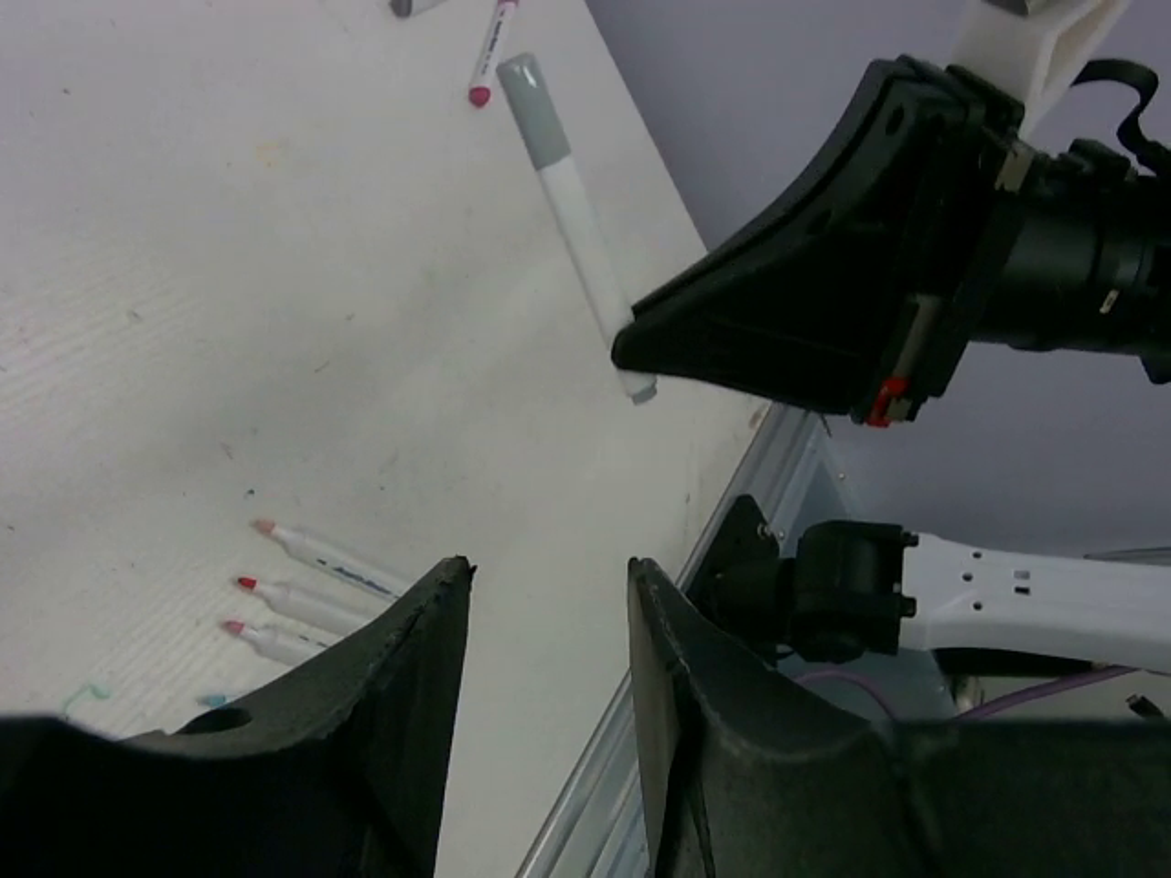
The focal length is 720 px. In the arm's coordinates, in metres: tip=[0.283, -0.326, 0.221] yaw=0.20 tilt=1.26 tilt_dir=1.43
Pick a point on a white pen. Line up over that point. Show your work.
White pen: pixel (290, 599)
Spot straight below the gripper: (197, 599)
Offset right in the picture ~ 0.035 m
Offset up in the picture ~ 0.002 m
Picture right, in the arm's axes = (cos(yaw), sin(yaw)) = (cos(0.20), sin(0.20)) = (0.980, 0.199)
Picture up, in the arm's axes = (-sin(yaw), cos(yaw)) = (-0.199, 0.980)
Move = offset right * picture right + offset up * picture up = 0.035 * (0.980, 0.199) + 0.002 * (-0.199, 0.980) = (0.034, 0.009) m
Goal = tip + move = (0.283, -0.326) + (0.034, 0.009) = (0.317, -0.317) m
Length of the move = sqrt(0.034**2 + 0.009**2) = 0.035 m
Lined up already (within 0.02 m)? 0.035 >= 0.02, so no
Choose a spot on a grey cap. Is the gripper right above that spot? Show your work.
Grey cap: pixel (522, 81)
Spot straight below the gripper: (197, 599)
Offset right in the picture ~ 0.003 m
Offset up in the picture ~ 0.138 m
Picture right, in the arm's axes = (cos(yaw), sin(yaw)) = (cos(0.20), sin(0.20)) = (0.980, 0.199)
Picture up, in the arm's axes = (-sin(yaw), cos(yaw)) = (-0.199, 0.980)
Move = offset right * picture right + offset up * picture up = 0.003 * (0.980, 0.199) + 0.138 * (-0.199, 0.980) = (-0.025, 0.136) m
Goal = tip + move = (0.283, -0.326) + (-0.025, 0.136) = (0.258, -0.190) m
Length of the move = sqrt((-0.025)**2 + 0.136**2) = 0.138 m
Lined up (within 0.02 m)? 0.138 >= 0.02, so no
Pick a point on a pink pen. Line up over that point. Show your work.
Pink pen: pixel (494, 44)
Spot straight below the gripper: (197, 599)
Offset right in the picture ~ 0.131 m
Offset up in the picture ~ 0.371 m
Picture right, in the arm's axes = (cos(yaw), sin(yaw)) = (cos(0.20), sin(0.20)) = (0.980, 0.199)
Picture up, in the arm's axes = (-sin(yaw), cos(yaw)) = (-0.199, 0.980)
Move = offset right * picture right + offset up * picture up = 0.131 * (0.980, 0.199) + 0.371 * (-0.199, 0.980) = (0.055, 0.390) m
Goal = tip + move = (0.283, -0.326) + (0.055, 0.390) = (0.338, 0.064) m
Length of the move = sqrt(0.055**2 + 0.390**2) = 0.394 m
Lined up already (within 0.02 m)? 0.394 >= 0.02, so no
